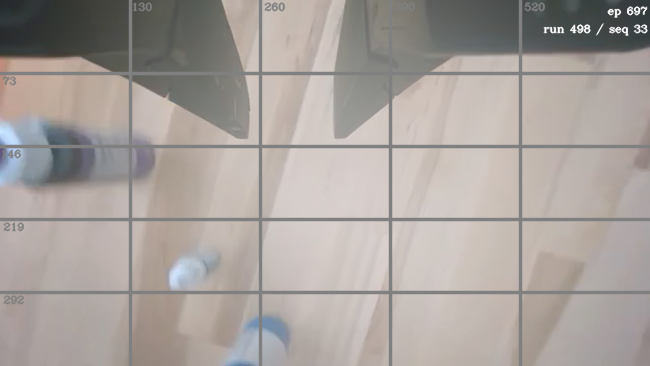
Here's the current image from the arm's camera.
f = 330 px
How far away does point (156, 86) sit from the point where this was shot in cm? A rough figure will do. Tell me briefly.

7 cm.

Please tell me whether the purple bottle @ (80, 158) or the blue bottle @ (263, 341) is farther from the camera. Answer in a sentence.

The farther one is the blue bottle.

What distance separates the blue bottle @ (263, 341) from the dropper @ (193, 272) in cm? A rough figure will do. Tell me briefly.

roughly 6 cm

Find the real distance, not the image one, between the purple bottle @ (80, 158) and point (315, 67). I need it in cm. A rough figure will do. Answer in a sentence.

They're about 15 cm apart.

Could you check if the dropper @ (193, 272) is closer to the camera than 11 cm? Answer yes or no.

No.

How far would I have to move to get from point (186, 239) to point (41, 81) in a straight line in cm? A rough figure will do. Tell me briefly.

Around 16 cm, point to point.

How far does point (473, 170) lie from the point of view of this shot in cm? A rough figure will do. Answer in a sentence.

It's 22 cm away.

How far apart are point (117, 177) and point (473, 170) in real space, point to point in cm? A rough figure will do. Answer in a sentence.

They're about 23 cm apart.

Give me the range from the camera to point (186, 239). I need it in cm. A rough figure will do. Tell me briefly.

23 cm or so.

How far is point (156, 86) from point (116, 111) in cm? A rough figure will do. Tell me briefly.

Looks like 20 cm.

